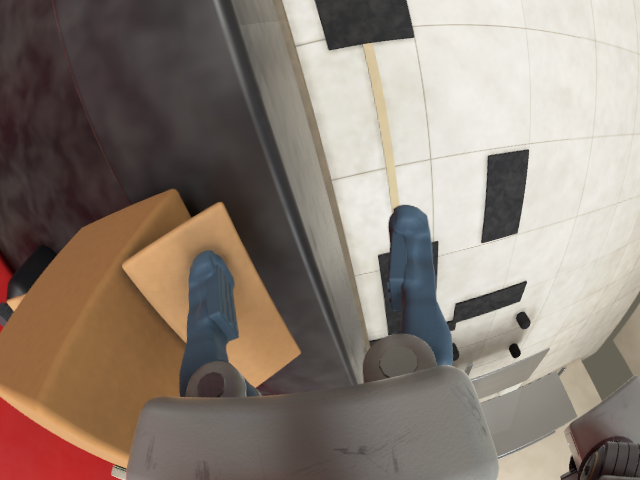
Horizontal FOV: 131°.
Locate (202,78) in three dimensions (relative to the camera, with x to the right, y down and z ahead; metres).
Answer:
(-0.075, -0.102, 0.146)

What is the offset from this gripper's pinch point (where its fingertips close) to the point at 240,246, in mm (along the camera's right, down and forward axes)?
(-32, 0, 10)

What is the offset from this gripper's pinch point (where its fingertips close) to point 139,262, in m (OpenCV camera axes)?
(-0.071, 0.006, -0.020)

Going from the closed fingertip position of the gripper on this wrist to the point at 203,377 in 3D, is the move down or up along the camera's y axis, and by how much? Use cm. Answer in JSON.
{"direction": "down", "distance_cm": 3.6}

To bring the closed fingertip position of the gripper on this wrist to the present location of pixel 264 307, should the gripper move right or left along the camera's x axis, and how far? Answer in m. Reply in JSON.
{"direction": "left", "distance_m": 0.025}

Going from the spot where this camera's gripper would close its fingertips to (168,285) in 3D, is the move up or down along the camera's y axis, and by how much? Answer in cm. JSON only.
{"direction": "down", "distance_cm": 1.8}

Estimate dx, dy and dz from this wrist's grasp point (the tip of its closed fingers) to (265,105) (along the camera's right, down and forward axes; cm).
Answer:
(-3.0, -9.4, 4.8)

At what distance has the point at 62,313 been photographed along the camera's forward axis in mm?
79

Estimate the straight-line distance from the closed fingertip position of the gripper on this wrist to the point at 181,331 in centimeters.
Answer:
7.8

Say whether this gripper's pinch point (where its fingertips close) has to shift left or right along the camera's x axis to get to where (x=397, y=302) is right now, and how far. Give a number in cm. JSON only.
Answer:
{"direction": "right", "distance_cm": 3.2}

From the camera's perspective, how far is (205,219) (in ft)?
0.384

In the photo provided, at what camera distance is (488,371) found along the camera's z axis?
261.2cm

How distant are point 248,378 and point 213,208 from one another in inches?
4.62

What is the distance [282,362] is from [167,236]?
0.121 m

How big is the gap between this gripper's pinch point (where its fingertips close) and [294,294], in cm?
14.5

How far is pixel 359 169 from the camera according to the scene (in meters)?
1.203

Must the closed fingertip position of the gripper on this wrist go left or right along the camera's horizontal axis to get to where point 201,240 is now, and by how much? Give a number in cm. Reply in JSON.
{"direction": "left", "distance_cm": 4.7}

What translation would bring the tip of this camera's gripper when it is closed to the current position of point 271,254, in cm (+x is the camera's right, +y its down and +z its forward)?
(-3.4, 0.9, 10.7)

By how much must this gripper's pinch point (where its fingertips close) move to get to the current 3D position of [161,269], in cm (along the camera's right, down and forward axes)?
(-6.4, 1.0, -1.2)

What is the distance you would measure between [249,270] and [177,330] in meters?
0.050
